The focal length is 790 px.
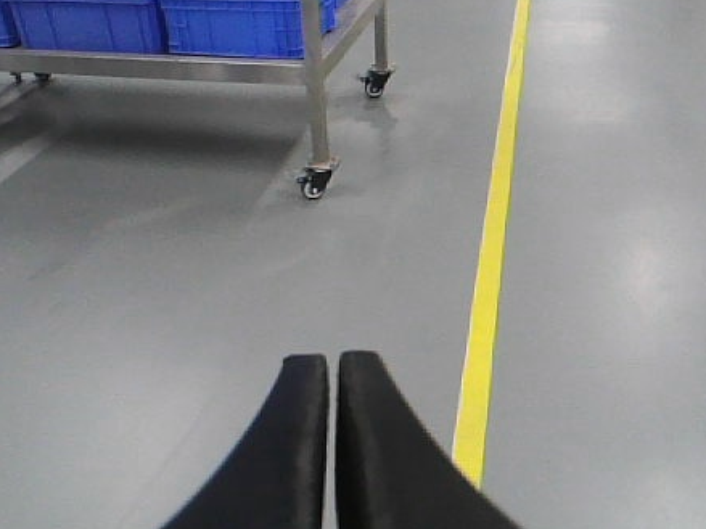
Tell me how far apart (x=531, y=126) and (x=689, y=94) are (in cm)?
84.0

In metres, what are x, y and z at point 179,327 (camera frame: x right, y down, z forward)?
(-0.326, 0.117, 1.491)

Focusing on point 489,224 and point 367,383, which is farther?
point 489,224

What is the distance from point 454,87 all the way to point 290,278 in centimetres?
111.4

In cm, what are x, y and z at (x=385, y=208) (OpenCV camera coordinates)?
(7.5, -13.2, 184.4)

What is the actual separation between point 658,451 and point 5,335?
1205mm

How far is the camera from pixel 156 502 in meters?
1.149

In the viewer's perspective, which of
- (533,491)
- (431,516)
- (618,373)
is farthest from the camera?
(618,373)

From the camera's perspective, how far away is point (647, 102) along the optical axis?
2.672 metres

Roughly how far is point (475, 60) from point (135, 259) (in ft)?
4.807

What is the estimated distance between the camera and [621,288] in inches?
60.69

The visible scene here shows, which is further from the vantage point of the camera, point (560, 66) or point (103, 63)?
point (560, 66)

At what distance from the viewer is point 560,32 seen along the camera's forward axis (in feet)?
10.755

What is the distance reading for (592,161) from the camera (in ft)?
6.499

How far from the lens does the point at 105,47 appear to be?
7.353 ft

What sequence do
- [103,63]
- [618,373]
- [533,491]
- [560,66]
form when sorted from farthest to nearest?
1. [560,66]
2. [103,63]
3. [618,373]
4. [533,491]

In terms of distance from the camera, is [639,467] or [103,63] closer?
[639,467]

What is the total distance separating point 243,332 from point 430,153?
2.747 feet

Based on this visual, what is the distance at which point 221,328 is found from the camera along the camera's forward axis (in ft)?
4.860

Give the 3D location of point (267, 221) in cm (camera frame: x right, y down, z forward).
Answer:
(-19.6, -10.0, 181.3)

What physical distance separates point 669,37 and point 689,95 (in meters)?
0.587

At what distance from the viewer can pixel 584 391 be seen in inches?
51.59

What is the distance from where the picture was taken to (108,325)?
1503 mm
